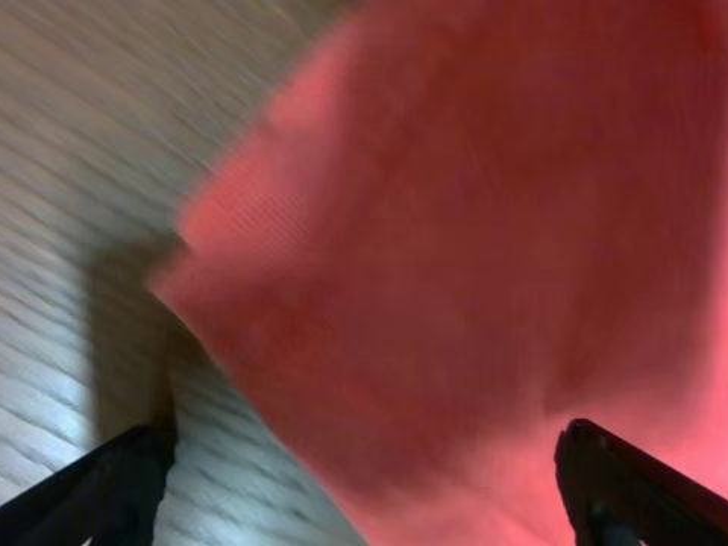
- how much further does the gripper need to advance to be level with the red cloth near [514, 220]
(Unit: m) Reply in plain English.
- Looking down the gripper's axis, the fingertips are behind the red cloth by 0.024 meters.
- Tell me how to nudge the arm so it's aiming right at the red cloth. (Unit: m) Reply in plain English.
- For a straight-on approach to the red cloth, shift the end effector 0.032 meters to the right and 0.038 meters up.
